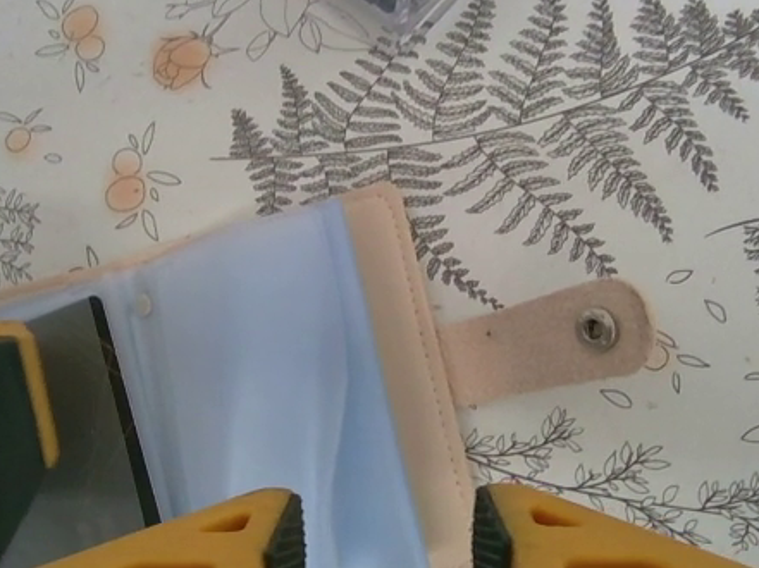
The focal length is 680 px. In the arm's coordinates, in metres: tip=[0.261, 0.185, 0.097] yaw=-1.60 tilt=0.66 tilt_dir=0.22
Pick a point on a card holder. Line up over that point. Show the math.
Card holder: at (284, 377)
Going straight down, the gripper lands at: (451, 462)
Error right in the picture ≈ -0.043 m
Error up in the picture ≈ 0.022 m
Picture right, in the arm's axes = (cos(yaw), sin(yaw)) = (cos(-1.60), sin(-1.60)) = (-0.029, -1.000)
Picture up, in the arm's axes = (-sin(yaw), cos(yaw)) = (1.000, -0.029)
Move = error right · picture right + error up · picture up = -0.043 · (-0.029, -1.000) + 0.022 · (1.000, -0.029) = (0.023, 0.042) m
Goal = tip + move = (0.261, 0.185) + (0.023, 0.042) = (0.284, 0.227) m
Length of the move = √(0.023² + 0.042²) = 0.048 m
Lined up before moving (within 0.02 m)? 0.048 ≥ 0.02, so no
